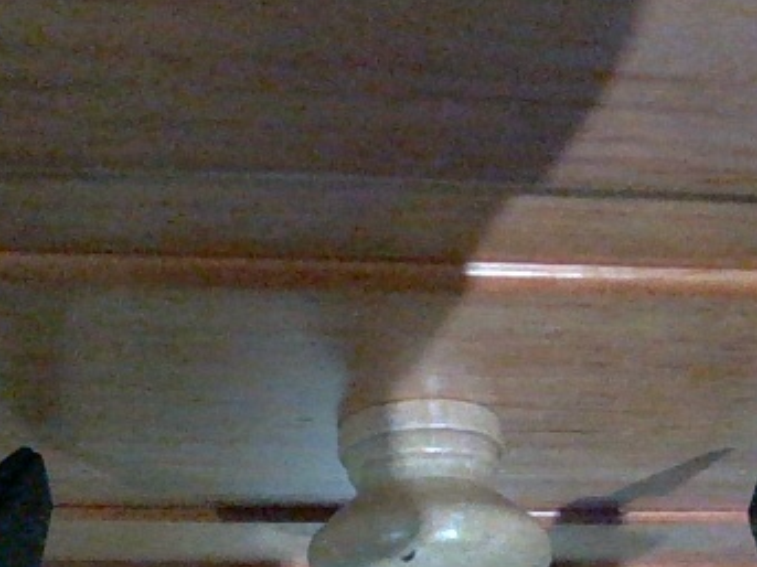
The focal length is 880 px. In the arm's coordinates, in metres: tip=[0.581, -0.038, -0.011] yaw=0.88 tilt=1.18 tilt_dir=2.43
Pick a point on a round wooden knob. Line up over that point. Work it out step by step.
Round wooden knob: at (429, 530)
Where the gripper would land: (396, 489)
Offset right in the image ≈ -0.001 m
Offset up in the image ≈ -0.013 m
Image right, in the arm's axes = (cos(yaw), sin(yaw)) = (cos(0.88), sin(0.88)) = (0.637, 0.771)
Image up, in the arm's axes = (-sin(yaw), cos(yaw)) = (-0.771, 0.637)
Move = offset right × image right + offset up × image up = -0.001 × (0.637, 0.771) + (-0.013) × (-0.771, 0.637) = (0.009, -0.009) m
New position = tip + move = (0.581, -0.038) + (0.009, -0.009) = (0.590, -0.047) m
Distance to move = √(0.009² + (-0.009)²) = 0.013 m
Lined up before the move (within 0.02 m)? 0.013 < 0.02, so yes
